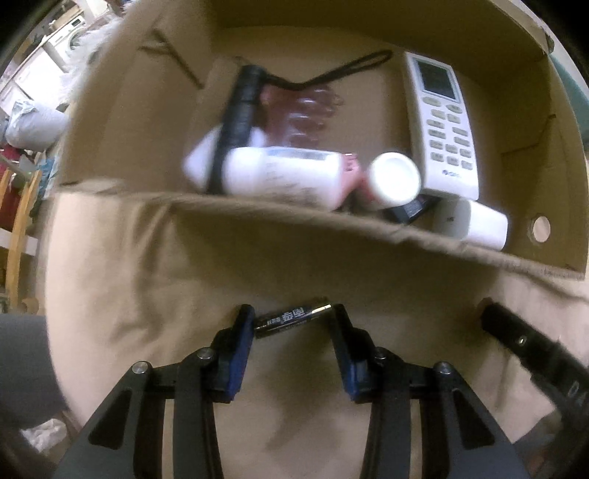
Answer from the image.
> At what distance from the camera does the white remote @ <440, 122> appear? Use a full sentence.
From the viewpoint of this photo, the white remote @ <440, 122> is 9.6 centimetres away.
> What's the z-distance of the point at <169, 221> from the camera? Use a full sentence.
The distance from the camera to the point at <169, 221> is 12.0 centimetres.
> The point at <393, 330> — depth? Use a full sentence.
The distance from the camera to the point at <393, 330> is 11.2 centimetres.
> Depth estimate for the black battery @ <293, 316>, please. Use a full sentence.
From the viewpoint of this photo, the black battery @ <293, 316> is 11.2 centimetres away.
> Depth reading at the point at <299, 87>? Use a full sentence.
The camera's distance to the point at <299, 87> comes out to 12.0 centimetres.
> Check whether the distance from the camera to the point at <149, 294> is below 7 centimetres.
no
